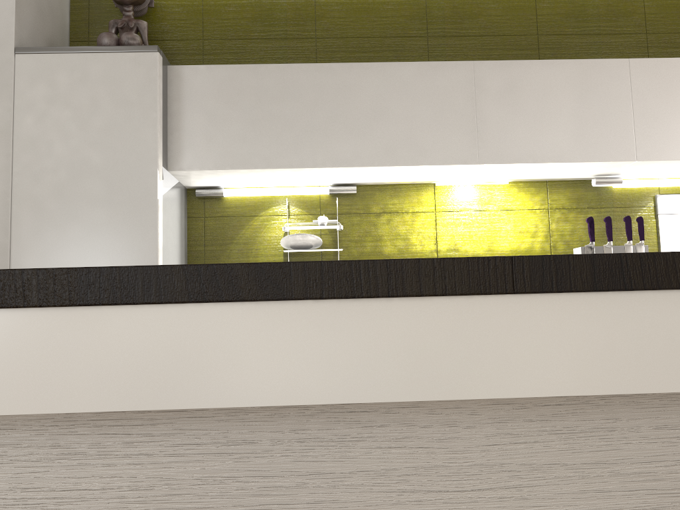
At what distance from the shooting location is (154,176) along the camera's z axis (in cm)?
218

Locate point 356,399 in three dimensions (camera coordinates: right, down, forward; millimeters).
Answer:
(23, 196, 801)

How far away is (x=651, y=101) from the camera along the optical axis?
7.89 ft

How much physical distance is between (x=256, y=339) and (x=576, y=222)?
2.24m

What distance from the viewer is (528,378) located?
31.9 inches

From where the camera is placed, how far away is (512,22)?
2.77 metres

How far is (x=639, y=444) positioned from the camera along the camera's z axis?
1009 mm

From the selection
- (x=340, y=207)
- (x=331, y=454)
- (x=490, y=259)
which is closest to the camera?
(x=490, y=259)

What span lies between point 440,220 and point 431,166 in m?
0.38

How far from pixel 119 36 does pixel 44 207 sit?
39.4 inches

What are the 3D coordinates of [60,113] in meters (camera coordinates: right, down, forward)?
(-1.04, -0.53, 2.19)

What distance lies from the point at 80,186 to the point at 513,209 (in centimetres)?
182

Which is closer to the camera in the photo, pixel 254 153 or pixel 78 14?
pixel 254 153

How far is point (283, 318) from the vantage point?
2.65 feet

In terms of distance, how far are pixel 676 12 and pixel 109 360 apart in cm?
306

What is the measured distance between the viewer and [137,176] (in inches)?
85.9

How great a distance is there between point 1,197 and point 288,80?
1.16 m

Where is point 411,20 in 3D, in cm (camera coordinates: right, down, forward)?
(33, -110, 276)

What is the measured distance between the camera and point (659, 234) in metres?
2.68

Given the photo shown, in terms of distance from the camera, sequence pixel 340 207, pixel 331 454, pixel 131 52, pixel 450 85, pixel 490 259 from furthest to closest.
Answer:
pixel 340 207 → pixel 450 85 → pixel 131 52 → pixel 331 454 → pixel 490 259

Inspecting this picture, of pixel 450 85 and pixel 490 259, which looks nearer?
pixel 490 259

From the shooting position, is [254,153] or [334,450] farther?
[254,153]

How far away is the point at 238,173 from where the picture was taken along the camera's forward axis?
7.86ft
